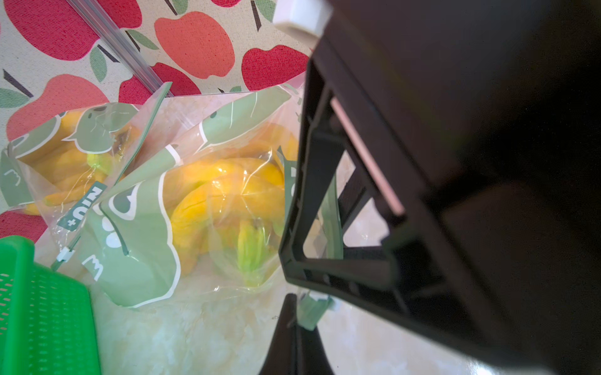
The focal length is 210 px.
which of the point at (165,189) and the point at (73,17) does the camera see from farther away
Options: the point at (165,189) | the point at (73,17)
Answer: the point at (73,17)
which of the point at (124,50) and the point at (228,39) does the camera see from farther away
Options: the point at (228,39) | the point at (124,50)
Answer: the point at (124,50)
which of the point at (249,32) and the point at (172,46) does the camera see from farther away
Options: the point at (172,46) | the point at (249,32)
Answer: the point at (172,46)
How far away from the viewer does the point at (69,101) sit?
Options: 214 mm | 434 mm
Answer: 434 mm
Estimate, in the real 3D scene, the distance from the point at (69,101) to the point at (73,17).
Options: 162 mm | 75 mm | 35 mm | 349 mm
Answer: 162 mm
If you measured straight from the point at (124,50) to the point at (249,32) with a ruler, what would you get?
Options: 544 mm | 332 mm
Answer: 332 mm
